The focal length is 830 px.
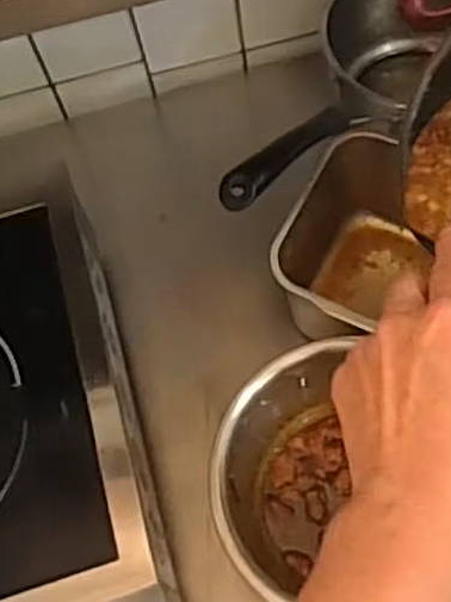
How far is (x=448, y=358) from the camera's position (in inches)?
13.25

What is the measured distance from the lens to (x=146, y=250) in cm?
77.7

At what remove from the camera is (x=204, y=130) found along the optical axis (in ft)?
2.926

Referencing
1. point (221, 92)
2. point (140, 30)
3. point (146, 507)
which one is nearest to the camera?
point (146, 507)

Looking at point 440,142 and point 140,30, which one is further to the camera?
point 140,30

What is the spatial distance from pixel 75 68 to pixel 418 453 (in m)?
0.599

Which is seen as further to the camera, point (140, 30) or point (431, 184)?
point (140, 30)

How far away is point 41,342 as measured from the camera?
2.075 ft

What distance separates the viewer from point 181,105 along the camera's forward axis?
876mm

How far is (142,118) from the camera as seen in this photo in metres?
0.879

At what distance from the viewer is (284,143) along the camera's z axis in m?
0.652

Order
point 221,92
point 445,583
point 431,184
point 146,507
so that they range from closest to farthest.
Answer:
point 445,583
point 431,184
point 146,507
point 221,92

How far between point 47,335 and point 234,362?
160 millimetres

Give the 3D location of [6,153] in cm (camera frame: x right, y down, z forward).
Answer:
(-23.2, -15.8, 89.2)

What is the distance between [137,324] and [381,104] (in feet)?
0.955

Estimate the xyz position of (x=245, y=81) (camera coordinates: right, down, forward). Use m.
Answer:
(0.021, -0.236, 0.876)

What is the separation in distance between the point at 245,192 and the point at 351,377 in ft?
0.946

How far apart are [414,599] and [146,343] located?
466mm

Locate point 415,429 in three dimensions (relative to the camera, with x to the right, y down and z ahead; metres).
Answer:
(0.077, 0.052, 0.336)

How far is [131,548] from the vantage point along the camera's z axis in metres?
0.551

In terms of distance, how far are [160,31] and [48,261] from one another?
282mm

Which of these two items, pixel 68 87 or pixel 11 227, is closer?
pixel 11 227

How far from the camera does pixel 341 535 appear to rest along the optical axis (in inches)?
12.93
